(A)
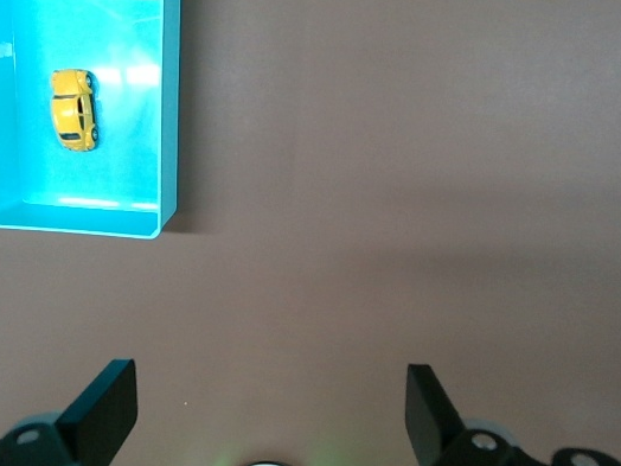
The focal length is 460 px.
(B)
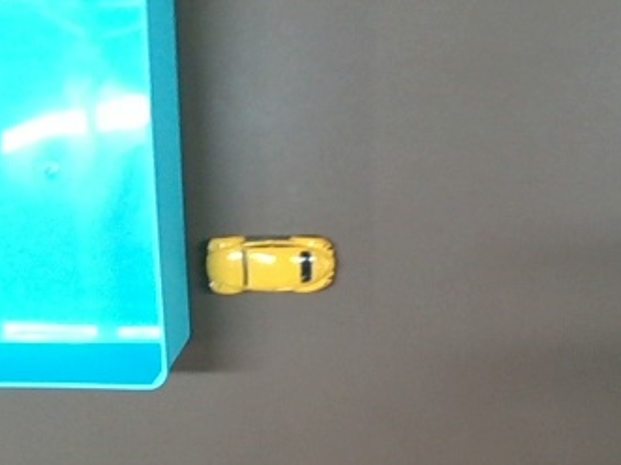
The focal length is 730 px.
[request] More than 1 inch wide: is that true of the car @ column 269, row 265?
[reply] Yes.
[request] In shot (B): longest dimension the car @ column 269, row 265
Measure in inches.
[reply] ~4.3 inches.
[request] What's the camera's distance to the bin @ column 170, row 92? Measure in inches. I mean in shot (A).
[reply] ~22.4 inches.
